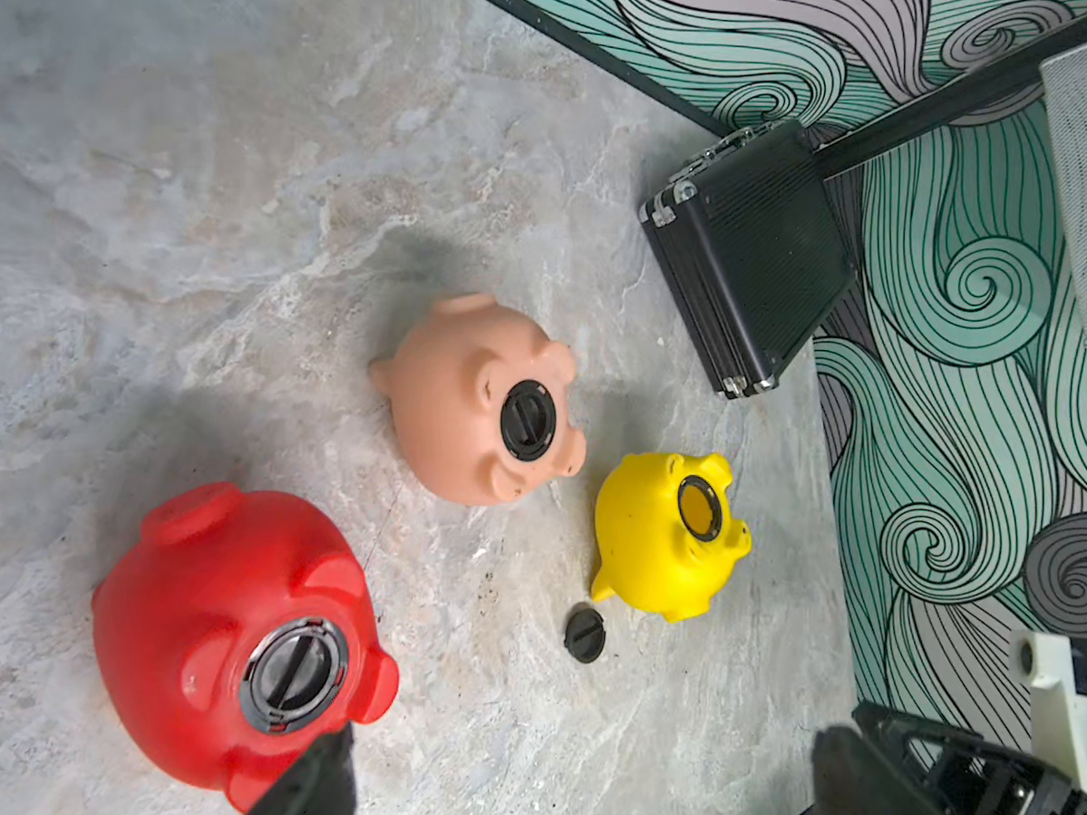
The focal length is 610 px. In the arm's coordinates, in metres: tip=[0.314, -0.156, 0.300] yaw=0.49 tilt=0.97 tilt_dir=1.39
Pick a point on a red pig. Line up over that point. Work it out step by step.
Red pig: pixel (215, 601)
Going straight down, the gripper lands at: (247, 640)
Error right in the image ≈ -0.012 m
Error up in the image ≈ 0.014 m
Image right, in the arm's axes = (cos(yaw), sin(yaw)) = (cos(0.49), sin(0.49)) = (0.882, 0.471)
Image up, in the arm's axes = (-sin(yaw), cos(yaw)) = (-0.471, 0.882)
Move = error right × image right + error up × image up = -0.012 × (0.882, 0.471) + 0.014 × (-0.471, 0.882) = (-0.017, 0.007) m
Goal = tip + move = (0.314, -0.156) + (-0.017, 0.007) = (0.297, -0.149) m
Distance to move = √((-0.017)² + 0.007²) = 0.018 m
Lined up before moving (within 0.02 m)? 0.018 < 0.02, so yes
